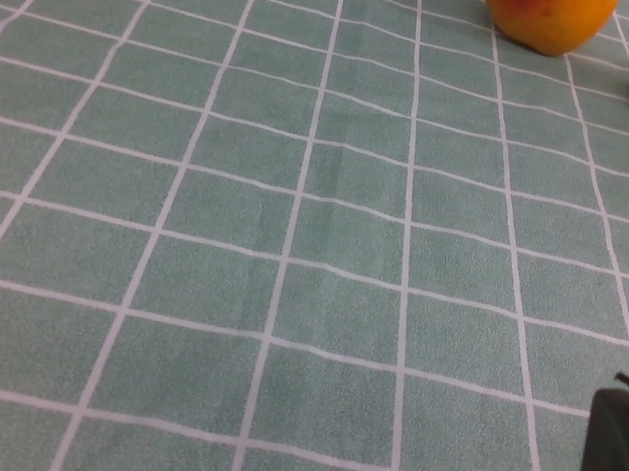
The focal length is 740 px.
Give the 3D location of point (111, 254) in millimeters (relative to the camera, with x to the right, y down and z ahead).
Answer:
(-66, 6, 243)

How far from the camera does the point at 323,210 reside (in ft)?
0.927

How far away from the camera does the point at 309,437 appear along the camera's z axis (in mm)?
212

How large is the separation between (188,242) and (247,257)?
0.021 metres

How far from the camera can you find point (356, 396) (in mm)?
226

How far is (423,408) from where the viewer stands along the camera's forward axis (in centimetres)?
22.9

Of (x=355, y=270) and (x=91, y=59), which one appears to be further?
(x=91, y=59)

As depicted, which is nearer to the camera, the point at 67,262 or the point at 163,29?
the point at 67,262

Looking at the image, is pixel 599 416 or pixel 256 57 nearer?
pixel 599 416

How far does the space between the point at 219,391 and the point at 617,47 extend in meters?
0.356

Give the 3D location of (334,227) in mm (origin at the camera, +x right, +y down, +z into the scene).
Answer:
(7, -3, 277)

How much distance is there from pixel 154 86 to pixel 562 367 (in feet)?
0.642

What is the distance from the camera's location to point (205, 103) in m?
0.311

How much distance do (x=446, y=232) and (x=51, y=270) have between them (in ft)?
0.479

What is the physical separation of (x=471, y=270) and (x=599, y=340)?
5.4 cm

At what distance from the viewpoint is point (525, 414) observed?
23.7 centimetres

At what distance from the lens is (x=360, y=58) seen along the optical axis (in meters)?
0.367

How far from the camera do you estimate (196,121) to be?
302 mm

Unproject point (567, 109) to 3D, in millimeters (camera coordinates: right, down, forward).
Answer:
(132, -66, 382)

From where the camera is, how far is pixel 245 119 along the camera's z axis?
311 millimetres

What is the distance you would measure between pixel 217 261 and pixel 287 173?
0.057 m

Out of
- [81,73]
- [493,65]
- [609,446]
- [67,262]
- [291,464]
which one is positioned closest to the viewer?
[609,446]

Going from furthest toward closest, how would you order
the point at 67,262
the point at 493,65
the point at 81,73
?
the point at 493,65
the point at 81,73
the point at 67,262
